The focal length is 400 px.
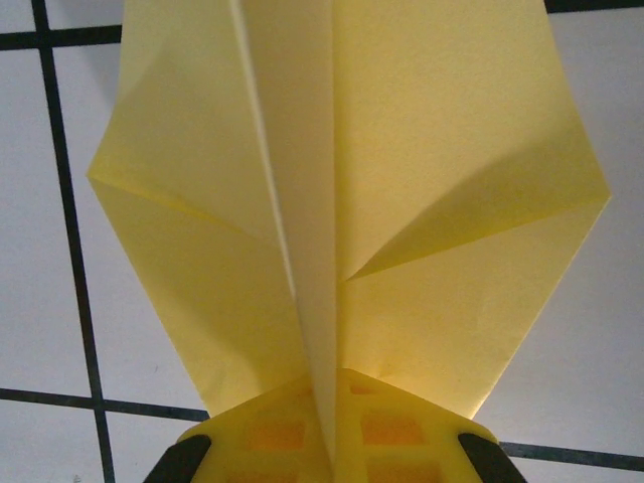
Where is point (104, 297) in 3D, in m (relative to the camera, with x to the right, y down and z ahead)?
(-0.060, 0.014, 0.109)

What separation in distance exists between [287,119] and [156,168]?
3.2 cm

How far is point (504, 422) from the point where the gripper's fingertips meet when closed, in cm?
4.4

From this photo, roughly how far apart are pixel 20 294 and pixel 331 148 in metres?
0.100

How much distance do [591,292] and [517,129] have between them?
39 millimetres

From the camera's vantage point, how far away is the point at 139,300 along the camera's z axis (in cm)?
10.7

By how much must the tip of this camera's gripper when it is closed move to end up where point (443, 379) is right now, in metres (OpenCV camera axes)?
(0.027, -0.003, 0.001)

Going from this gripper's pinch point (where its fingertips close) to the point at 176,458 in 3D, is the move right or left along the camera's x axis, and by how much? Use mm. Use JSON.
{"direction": "left", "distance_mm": 23}

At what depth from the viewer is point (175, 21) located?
8.3 centimetres

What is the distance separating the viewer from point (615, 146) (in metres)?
0.079

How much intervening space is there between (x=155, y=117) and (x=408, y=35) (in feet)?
0.184

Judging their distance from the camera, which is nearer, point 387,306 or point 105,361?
point 387,306

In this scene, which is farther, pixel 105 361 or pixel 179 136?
pixel 105 361

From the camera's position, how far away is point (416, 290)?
0.089 meters

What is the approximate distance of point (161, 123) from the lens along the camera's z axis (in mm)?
87

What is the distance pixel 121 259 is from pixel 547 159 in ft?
0.344

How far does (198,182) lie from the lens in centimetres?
8.9

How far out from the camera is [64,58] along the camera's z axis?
9.6 cm

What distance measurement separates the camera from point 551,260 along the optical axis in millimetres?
85

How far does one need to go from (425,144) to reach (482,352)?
0.049 metres

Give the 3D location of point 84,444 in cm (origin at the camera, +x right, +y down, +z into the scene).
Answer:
(-7.4, 6.2, 12.2)

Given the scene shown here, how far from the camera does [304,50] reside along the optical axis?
0.264ft

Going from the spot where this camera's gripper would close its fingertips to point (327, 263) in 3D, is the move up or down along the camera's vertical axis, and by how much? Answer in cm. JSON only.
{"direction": "up", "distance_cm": 3.1}

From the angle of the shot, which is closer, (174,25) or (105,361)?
(174,25)

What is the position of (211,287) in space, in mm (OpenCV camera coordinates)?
(-25, 9, 90)
